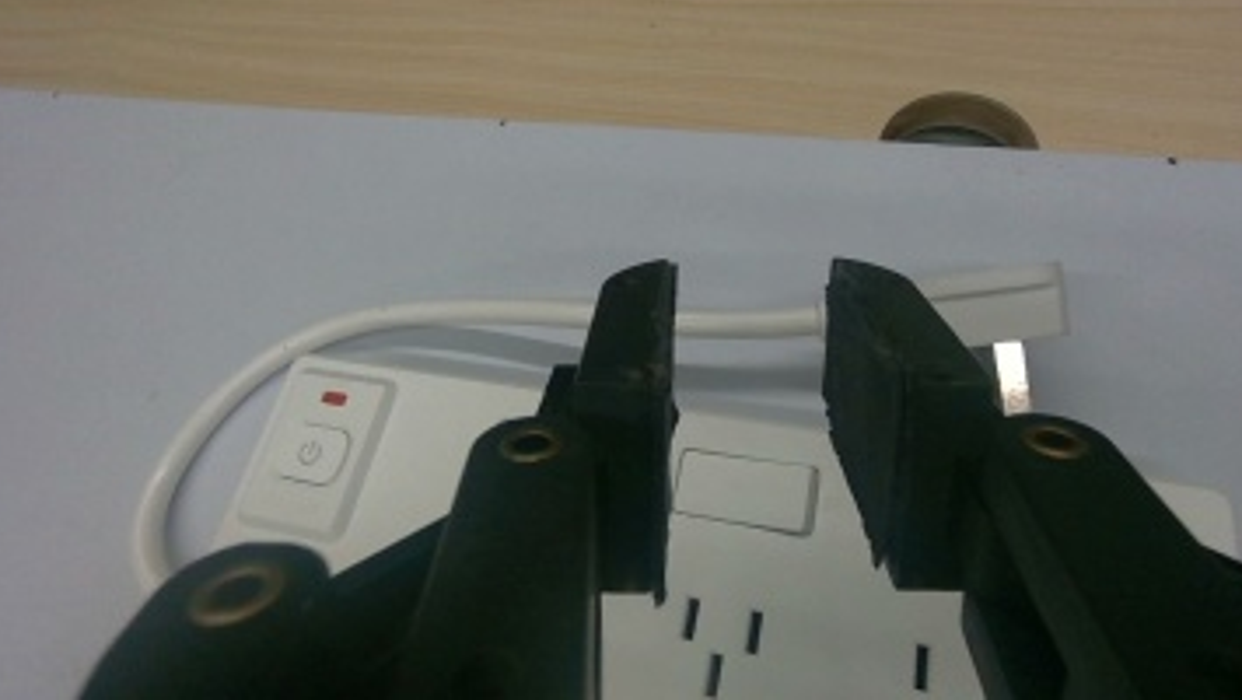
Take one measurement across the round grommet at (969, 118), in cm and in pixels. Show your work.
Physical size ~ 4.2 cm
Edges: (895, 115), (1027, 122)
Size in the image = sqrt((1027 - 895)**2 + (122 - 115)**2) = 132 px
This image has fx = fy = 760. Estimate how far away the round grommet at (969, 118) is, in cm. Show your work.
Distance = focal length * physical size / size in the image = 760 * 4.2 / 132 = 24.2 cm
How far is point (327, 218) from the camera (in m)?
0.250
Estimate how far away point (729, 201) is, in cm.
22.4
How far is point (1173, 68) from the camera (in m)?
0.243
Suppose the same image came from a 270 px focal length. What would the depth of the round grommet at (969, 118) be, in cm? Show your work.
Distance = focal length * physical size / size in the image = 270 * 4.2 / 132 = 8.6 cm
